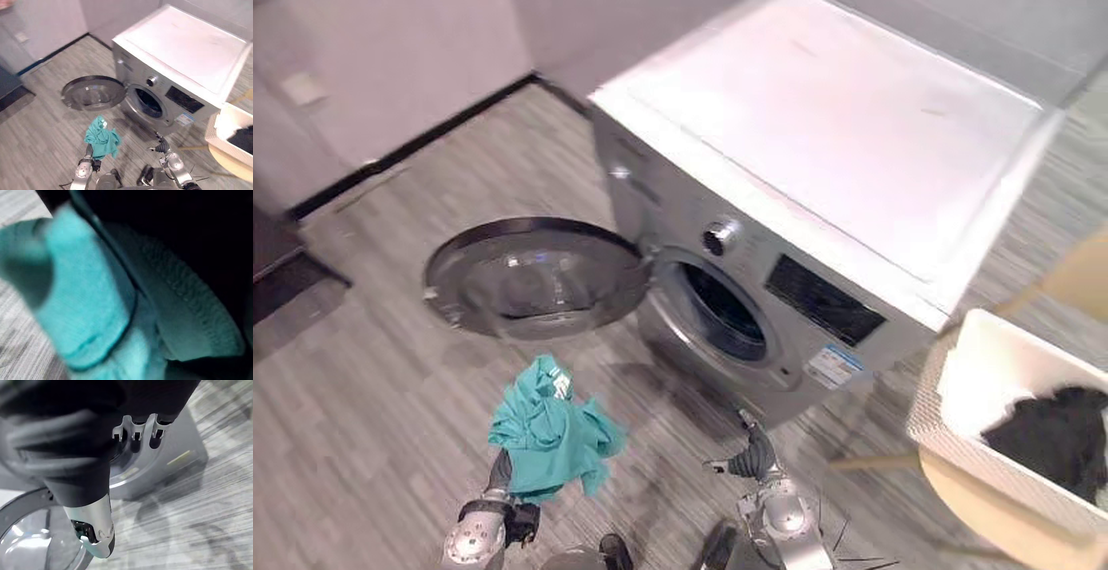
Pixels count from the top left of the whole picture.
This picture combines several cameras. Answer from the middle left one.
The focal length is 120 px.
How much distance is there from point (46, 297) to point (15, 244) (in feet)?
0.11

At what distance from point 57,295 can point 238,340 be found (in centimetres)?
11.9

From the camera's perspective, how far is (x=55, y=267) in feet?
0.21

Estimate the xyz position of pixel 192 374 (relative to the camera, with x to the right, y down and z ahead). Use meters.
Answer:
(0.055, 0.074, 0.104)

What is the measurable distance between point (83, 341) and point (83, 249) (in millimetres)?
50

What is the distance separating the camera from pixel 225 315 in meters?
0.10

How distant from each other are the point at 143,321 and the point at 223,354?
0.241 ft

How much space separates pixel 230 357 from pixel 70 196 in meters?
0.16

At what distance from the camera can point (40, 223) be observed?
6.8 centimetres

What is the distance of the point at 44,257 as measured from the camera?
0.07 m

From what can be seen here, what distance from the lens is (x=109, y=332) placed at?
0.07 m

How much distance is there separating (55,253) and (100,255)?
0.102 ft

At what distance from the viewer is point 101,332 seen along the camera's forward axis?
65 millimetres

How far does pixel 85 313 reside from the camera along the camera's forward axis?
63mm

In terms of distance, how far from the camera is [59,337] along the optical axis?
65 mm

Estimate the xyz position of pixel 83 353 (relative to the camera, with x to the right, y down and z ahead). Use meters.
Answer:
(-0.025, 0.036, 0.067)

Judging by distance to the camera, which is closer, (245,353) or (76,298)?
(76,298)

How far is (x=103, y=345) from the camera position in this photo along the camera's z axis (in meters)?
0.07

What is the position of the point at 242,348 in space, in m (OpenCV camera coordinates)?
(0.079, 0.042, 0.083)
